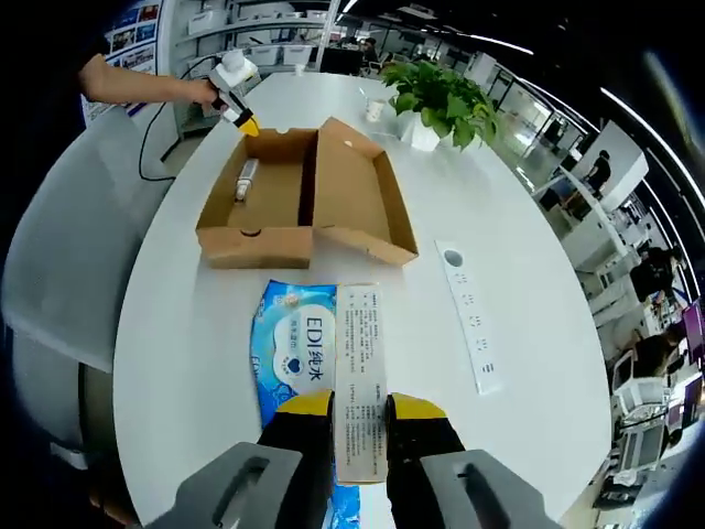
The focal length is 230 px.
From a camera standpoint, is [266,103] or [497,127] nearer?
[497,127]

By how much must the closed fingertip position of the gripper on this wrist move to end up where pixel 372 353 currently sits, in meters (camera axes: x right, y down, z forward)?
(-0.005, -0.019, -0.008)

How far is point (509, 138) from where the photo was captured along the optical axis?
12.571ft

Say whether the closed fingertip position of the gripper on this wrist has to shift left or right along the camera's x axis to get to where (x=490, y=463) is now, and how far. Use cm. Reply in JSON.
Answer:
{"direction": "right", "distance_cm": 2.7}

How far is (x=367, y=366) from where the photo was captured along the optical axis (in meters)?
0.116

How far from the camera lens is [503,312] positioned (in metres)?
0.388

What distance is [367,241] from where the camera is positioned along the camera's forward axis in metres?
0.289

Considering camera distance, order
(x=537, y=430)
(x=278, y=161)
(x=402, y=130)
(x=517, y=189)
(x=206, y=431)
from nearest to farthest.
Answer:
(x=206, y=431) → (x=537, y=430) → (x=278, y=161) → (x=402, y=130) → (x=517, y=189)

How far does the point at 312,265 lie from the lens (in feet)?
1.124

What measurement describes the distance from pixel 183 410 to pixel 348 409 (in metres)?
0.258

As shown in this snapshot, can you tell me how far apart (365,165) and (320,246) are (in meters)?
0.220

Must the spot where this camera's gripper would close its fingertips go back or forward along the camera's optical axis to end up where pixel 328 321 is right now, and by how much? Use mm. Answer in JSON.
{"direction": "forward", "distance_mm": 144}

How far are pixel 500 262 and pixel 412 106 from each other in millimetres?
441

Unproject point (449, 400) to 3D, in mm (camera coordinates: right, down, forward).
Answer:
(125, 165, 286)

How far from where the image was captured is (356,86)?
0.966 m

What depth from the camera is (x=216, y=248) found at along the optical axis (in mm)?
261

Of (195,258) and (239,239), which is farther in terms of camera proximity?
(195,258)

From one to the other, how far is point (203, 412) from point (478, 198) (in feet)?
2.477

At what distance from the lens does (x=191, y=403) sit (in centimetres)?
20.6

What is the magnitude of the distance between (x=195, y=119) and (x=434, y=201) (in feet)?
9.441

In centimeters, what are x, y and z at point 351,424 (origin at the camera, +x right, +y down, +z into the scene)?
(-0.5, 6.7, 9.7)

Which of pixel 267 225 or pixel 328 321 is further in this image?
pixel 267 225

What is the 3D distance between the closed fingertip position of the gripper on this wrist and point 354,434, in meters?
0.040

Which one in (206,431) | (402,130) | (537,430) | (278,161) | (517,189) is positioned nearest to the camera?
(206,431)

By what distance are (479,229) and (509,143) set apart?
18.138ft

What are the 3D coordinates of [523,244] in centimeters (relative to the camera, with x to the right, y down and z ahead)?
(45.0, -11.4, 52.9)

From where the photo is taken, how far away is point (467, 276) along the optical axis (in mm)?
407
